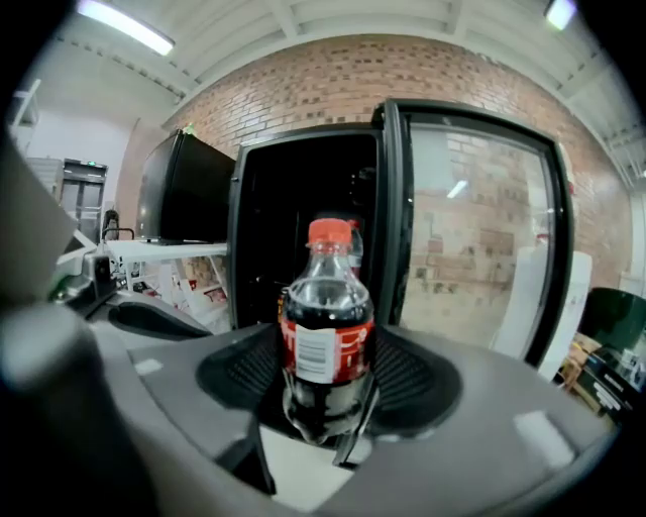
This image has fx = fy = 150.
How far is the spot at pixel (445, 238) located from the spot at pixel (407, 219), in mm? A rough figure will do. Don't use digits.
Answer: Sixty-nine millimetres.
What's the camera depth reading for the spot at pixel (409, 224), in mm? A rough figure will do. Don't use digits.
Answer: One hundred ninety-four millimetres.
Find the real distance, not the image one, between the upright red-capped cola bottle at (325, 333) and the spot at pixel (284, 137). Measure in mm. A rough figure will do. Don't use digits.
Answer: Three hundred ninety-one millimetres.
